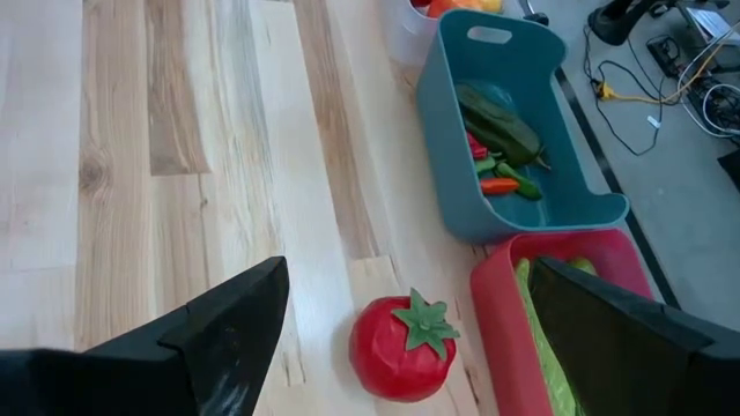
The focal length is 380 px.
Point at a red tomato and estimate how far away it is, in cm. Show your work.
Location: (402, 344)
Opposite edges: (360, 317), (437, 390)
Size in the image = √((437 - 360)² + (390 - 317)²) = 106 px
Real size ≈ 6.3 cm
Depth = focal length × real size / size in the image = 380 × 6.3 / 106 = 22.6 cm
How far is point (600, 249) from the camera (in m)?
0.319
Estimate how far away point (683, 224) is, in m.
1.666
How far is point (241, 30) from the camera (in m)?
0.343
